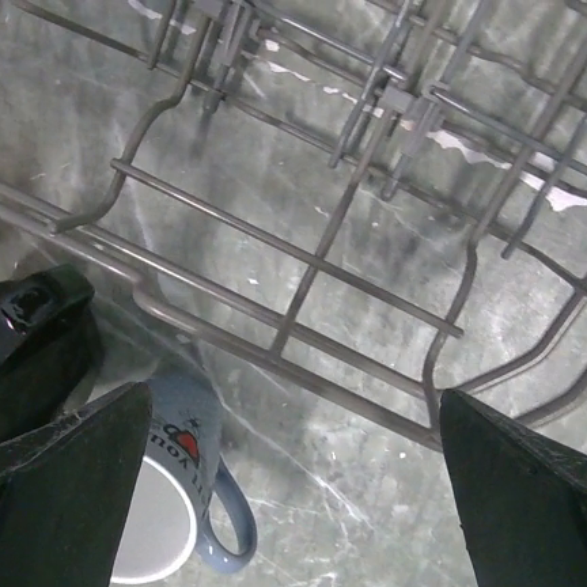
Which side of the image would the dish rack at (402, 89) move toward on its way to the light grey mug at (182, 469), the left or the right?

Left

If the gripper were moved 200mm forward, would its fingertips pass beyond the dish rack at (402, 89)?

Yes

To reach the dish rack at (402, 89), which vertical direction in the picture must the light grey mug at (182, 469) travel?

Up

